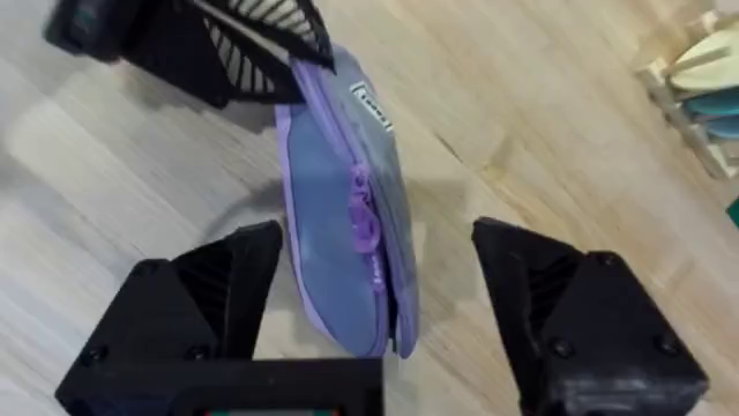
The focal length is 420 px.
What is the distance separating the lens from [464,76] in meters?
0.352

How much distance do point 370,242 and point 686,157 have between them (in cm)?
33.4

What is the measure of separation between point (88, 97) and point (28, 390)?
21.4 centimetres

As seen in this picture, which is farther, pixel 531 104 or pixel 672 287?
pixel 672 287

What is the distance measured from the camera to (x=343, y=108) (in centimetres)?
24.8

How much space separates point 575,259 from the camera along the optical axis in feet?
0.477

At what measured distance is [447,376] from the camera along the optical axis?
35.4 centimetres

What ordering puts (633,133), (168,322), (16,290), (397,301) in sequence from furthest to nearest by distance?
(633,133) → (16,290) → (397,301) → (168,322)

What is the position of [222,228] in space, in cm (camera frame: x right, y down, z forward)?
(-11.6, 2.0, 32.1)

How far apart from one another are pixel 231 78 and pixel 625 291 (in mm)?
208

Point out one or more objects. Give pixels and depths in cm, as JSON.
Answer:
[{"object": "bag", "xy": [329, 231], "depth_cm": 26.8}, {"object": "rack", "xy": [698, 135], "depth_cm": 37.2}]

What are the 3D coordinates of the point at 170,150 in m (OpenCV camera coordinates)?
(-0.152, -0.038, 0.314)

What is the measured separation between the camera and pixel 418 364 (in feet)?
1.145

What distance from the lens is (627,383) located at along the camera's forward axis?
0.328 ft

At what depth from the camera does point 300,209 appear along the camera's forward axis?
0.287 metres

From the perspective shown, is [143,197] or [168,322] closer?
[168,322]

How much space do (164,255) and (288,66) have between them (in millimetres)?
174

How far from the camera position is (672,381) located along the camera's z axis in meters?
0.099
